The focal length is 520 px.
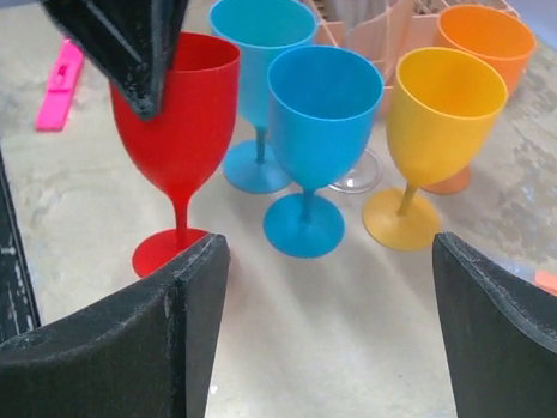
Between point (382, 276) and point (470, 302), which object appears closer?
point (470, 302)

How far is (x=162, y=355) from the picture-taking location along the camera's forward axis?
96 millimetres

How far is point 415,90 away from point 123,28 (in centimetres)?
23.1

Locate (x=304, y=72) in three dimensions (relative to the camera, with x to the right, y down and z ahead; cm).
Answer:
(2.1, -10.5, 39.6)

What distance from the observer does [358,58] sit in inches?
14.88

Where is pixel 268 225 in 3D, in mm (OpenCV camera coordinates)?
(-7, 15, 483)

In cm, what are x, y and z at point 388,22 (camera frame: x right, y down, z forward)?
(8.2, -14.0, 37.7)

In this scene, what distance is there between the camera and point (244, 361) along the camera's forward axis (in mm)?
404

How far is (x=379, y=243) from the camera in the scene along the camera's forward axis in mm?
476

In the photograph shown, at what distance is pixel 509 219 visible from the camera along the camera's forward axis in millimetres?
498

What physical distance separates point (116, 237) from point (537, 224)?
1.306ft

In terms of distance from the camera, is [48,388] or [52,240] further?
[52,240]

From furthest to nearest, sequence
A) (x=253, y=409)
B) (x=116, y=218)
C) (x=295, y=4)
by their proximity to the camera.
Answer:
1. (x=116, y=218)
2. (x=295, y=4)
3. (x=253, y=409)

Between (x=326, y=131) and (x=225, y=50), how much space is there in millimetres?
87

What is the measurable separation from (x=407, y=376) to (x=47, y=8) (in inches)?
13.35

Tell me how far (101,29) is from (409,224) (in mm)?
321

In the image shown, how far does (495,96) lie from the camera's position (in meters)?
0.370

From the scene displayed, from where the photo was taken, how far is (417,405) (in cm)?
38.3

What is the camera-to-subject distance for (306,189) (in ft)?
1.364

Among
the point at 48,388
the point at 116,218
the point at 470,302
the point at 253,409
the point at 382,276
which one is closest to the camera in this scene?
the point at 48,388

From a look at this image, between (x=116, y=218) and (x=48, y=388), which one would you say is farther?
(x=116, y=218)

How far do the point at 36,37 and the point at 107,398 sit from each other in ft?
2.247

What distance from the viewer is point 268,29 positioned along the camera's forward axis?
0.447 m
